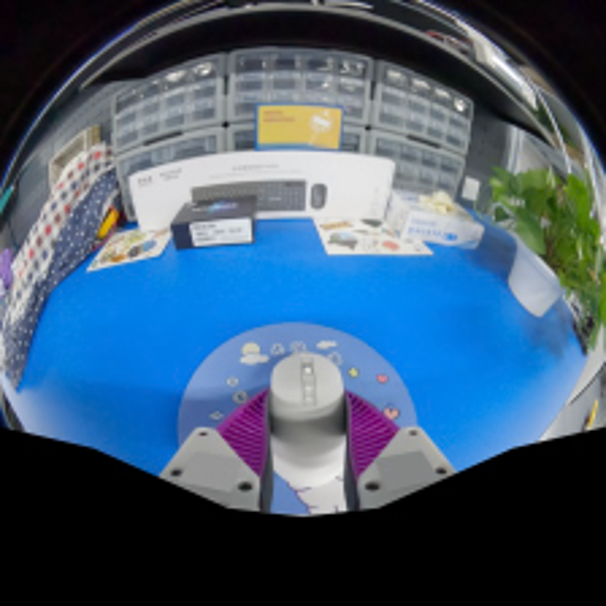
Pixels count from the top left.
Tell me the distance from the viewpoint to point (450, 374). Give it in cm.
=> 21.9
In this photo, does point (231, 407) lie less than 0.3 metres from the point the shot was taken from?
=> Yes
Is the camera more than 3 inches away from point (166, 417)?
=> Yes
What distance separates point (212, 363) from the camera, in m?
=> 0.216
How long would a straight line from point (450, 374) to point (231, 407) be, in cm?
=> 23.0
